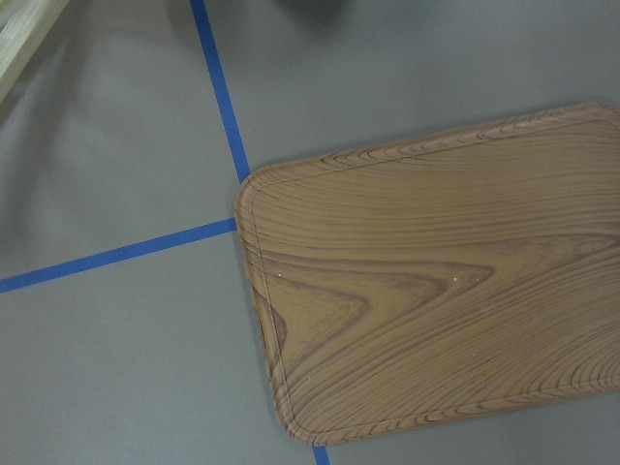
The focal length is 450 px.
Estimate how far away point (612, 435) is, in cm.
34.6
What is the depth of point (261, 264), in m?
0.338
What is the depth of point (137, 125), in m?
0.346
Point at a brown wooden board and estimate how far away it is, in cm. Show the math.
Pixel: (433, 275)
Edge pixels: (422, 139), (477, 414)
Apparent span = sqrt((477 - 422)^2 + (414 - 139)^2) = 280 px
Real span ≈ 21.3 cm
Depth = focal length * real span / apparent span = 450 * 21.3 / 280 = 34.2 cm
